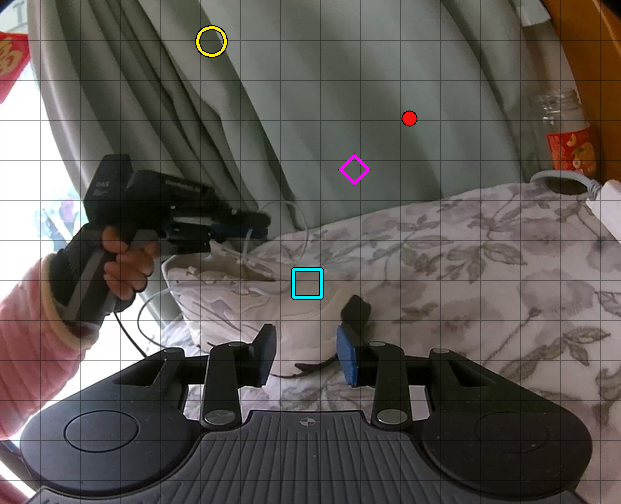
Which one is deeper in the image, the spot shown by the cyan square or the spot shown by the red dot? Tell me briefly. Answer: The spot shown by the red dot is more distant.
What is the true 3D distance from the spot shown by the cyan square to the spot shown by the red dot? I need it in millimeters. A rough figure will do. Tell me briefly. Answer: Just about 267 mm.
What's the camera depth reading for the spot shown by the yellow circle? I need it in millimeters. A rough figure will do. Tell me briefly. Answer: 370 mm or so.
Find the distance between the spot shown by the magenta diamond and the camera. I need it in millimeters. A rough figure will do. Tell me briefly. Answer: It's roughly 408 mm from the lens.
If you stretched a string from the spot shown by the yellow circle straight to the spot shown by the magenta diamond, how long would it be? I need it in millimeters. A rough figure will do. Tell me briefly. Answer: It's about 340 mm.
